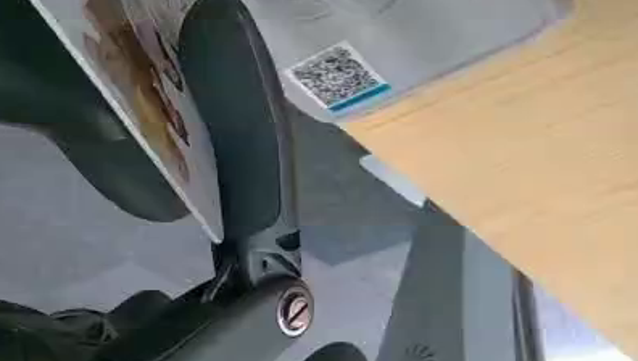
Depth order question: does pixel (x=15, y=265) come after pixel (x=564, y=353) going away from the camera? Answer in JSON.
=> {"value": false}
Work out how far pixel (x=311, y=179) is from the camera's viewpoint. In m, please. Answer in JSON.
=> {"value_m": 1.68}
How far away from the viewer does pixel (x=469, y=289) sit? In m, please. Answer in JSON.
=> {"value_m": 1.29}
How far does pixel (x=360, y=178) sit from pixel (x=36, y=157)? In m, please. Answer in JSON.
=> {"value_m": 0.78}
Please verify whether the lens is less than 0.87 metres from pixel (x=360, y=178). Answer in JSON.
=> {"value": false}
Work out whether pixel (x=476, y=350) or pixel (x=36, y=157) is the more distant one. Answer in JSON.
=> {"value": "pixel (x=36, y=157)"}
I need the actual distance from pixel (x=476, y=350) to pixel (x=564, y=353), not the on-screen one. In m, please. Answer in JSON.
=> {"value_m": 1.52}
